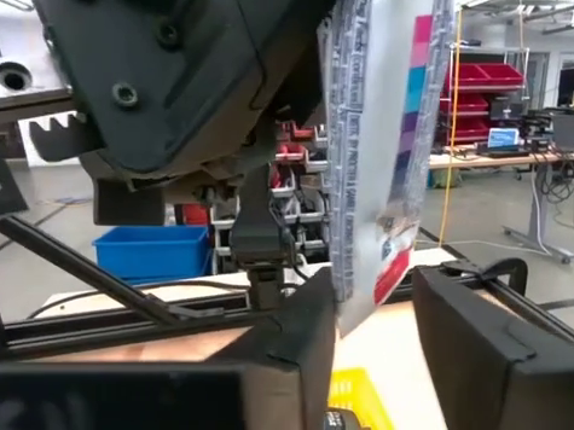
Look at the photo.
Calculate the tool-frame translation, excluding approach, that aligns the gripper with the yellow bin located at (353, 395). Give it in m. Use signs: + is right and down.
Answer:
0.007, 0.251
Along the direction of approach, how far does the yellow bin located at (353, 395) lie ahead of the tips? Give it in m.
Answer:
0.206
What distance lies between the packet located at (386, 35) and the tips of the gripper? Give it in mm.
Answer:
64
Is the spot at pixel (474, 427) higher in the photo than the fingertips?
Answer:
no
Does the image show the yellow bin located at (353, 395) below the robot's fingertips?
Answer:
yes
